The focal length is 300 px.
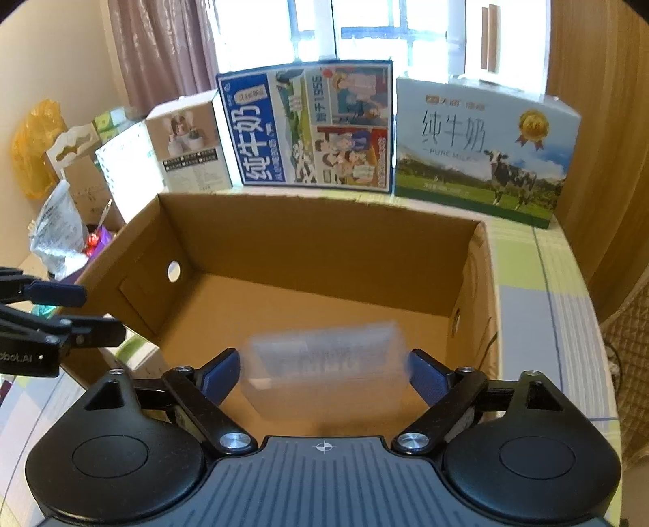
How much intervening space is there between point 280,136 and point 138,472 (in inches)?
18.74

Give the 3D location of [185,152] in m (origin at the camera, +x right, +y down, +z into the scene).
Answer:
(-0.242, -0.227, 0.463)

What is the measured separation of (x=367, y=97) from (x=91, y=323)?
1.328 feet

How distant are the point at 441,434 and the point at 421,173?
0.422m

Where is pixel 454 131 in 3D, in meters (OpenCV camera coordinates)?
(0.178, -0.203, 0.349)

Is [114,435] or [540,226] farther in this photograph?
[540,226]

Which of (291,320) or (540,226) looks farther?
(540,226)

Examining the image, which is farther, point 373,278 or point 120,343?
point 373,278

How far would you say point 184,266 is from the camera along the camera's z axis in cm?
35.4

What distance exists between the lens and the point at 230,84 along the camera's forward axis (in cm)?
38.2

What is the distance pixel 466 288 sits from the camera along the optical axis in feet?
0.742

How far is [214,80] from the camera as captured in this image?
1.081m

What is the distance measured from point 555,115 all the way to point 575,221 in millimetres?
344

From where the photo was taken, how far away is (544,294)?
0.303 m

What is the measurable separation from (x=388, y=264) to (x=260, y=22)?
148.6cm

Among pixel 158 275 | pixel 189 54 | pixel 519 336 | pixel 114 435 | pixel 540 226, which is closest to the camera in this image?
pixel 114 435

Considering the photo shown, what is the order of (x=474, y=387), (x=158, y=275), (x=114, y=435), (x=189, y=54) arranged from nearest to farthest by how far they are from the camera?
(x=114, y=435) → (x=474, y=387) → (x=158, y=275) → (x=189, y=54)

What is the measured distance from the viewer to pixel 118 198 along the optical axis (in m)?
0.913

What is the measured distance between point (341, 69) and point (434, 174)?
7.91 inches

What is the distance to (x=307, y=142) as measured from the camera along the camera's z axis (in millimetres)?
435

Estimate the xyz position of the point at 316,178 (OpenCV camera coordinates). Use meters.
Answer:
(-0.012, -0.169, 0.480)

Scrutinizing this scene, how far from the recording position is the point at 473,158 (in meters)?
0.365

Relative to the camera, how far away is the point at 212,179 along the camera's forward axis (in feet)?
1.692
